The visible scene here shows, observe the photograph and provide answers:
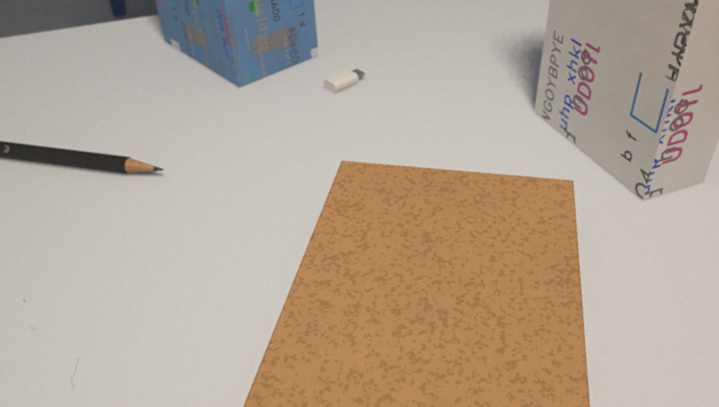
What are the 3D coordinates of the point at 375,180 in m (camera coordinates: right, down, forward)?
(0.007, -0.010, 0.295)

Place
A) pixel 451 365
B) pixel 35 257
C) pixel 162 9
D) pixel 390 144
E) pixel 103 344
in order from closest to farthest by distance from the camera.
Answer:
pixel 451 365 < pixel 103 344 < pixel 35 257 < pixel 390 144 < pixel 162 9

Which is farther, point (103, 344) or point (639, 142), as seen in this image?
point (639, 142)

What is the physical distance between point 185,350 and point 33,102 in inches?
9.40

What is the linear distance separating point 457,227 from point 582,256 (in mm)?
58

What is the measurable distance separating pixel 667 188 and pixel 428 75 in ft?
0.531

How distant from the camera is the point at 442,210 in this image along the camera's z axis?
0.276 m

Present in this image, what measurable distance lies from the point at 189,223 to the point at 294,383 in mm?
124

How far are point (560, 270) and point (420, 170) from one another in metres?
0.082

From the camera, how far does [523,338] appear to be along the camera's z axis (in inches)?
8.70

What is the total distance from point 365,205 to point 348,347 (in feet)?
0.250

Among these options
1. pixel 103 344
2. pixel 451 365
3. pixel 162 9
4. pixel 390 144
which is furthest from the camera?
pixel 162 9

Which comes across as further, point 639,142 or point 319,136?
point 319,136

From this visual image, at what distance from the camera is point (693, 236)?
11.30 inches

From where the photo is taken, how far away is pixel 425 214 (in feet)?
0.900

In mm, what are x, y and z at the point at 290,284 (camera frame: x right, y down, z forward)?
(-29, 33, 274)

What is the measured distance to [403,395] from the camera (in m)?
0.205

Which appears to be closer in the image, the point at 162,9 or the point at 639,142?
the point at 639,142

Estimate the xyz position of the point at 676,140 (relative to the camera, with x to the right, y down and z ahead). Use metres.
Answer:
(0.139, -0.028, 0.292)

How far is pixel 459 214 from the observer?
10.78 inches

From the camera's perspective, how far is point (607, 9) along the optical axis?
29.7 centimetres

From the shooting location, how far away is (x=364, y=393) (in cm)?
20.7

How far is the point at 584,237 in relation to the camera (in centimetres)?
28.9
